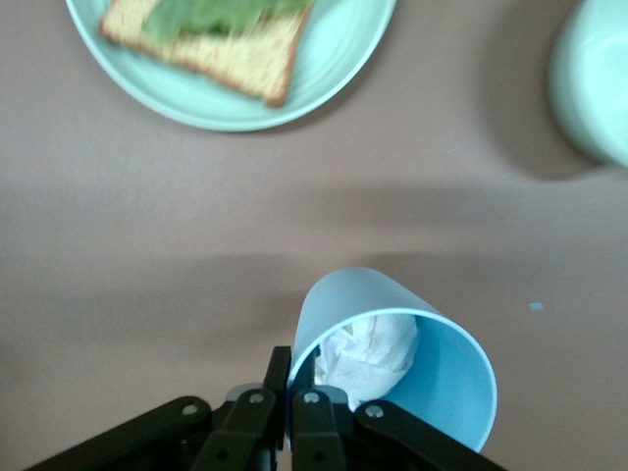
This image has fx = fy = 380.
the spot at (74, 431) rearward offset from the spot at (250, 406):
6.9 inches
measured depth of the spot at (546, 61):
10.2 inches
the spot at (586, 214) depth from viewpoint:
10.9 inches
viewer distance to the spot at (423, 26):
10.0 inches
